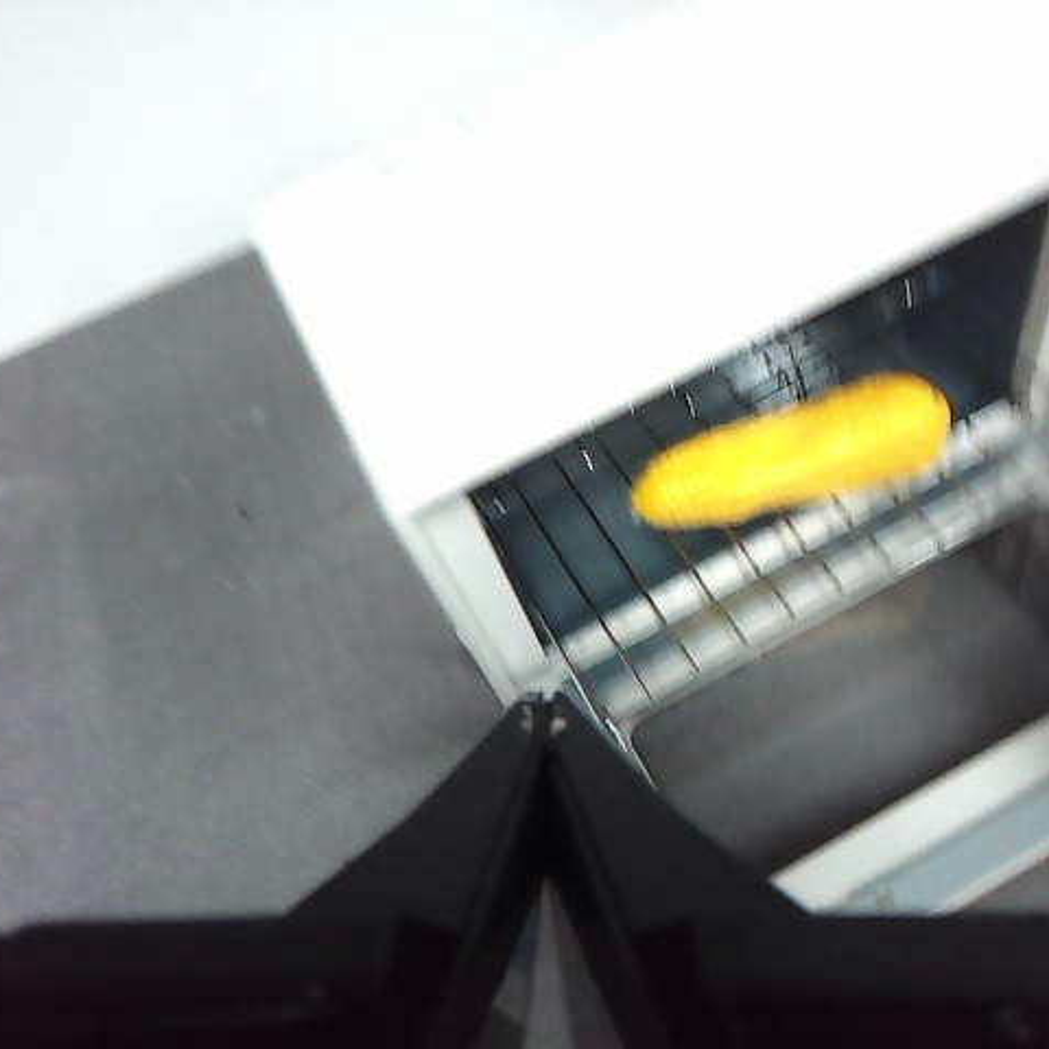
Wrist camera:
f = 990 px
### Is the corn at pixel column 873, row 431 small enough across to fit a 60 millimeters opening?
Yes.

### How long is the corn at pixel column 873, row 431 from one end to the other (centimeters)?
14.1 centimeters.

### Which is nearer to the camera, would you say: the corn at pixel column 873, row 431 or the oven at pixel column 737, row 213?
The oven.

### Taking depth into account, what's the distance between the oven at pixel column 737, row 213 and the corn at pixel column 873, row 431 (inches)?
4.7 inches.

